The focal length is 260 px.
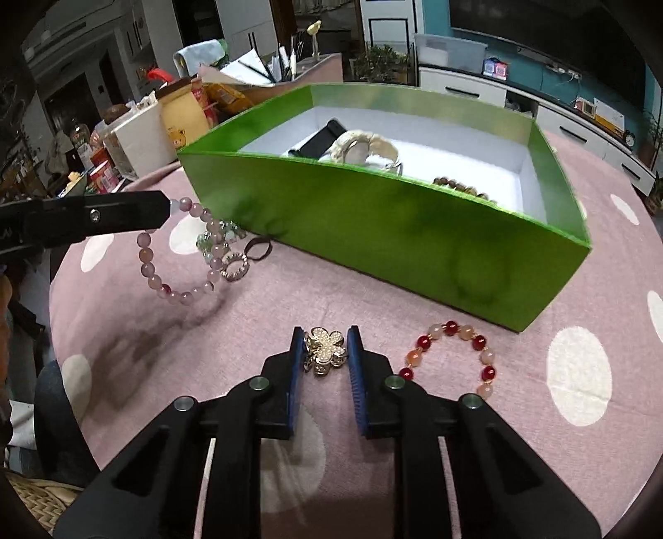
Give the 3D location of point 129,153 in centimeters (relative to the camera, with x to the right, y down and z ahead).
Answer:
(-33.0, -19.3, 29.6)

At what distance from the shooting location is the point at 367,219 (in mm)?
124

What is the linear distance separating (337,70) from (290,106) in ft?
0.919

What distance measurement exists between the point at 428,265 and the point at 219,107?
19.55 inches

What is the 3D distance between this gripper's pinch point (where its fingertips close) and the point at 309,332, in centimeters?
1.7

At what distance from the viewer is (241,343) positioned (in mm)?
142

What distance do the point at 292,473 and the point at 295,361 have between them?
0.204 ft

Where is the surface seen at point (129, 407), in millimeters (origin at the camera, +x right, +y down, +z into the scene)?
(-135, 94, 114)

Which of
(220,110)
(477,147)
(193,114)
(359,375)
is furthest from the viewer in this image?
(220,110)

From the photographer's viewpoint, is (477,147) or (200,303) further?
(477,147)

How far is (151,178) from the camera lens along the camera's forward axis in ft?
1.012

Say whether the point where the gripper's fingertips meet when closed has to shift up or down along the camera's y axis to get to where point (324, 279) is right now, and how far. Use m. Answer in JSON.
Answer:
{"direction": "up", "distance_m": 0.030}

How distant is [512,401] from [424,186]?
0.120 meters

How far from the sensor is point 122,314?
0.542ft

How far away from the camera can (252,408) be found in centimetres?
6.6

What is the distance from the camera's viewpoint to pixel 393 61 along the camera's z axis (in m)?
1.370

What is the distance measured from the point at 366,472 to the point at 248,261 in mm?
156

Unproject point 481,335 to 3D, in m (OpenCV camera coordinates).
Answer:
(0.084, 0.036, 0.118)

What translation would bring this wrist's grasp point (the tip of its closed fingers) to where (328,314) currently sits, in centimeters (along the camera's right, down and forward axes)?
(-0.1, -1.0, 1.8)

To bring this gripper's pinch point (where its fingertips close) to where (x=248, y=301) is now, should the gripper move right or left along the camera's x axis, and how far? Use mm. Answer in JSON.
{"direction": "left", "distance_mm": 53}

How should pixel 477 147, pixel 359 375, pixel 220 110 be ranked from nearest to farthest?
pixel 359 375, pixel 477 147, pixel 220 110

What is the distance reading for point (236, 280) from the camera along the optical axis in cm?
17.2

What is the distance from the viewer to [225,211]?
200 millimetres

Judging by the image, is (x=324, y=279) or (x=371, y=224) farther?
(x=324, y=279)

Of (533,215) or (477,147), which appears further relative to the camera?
(477,147)

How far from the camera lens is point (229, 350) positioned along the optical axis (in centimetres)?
13.9

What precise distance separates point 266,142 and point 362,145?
0.367 feet
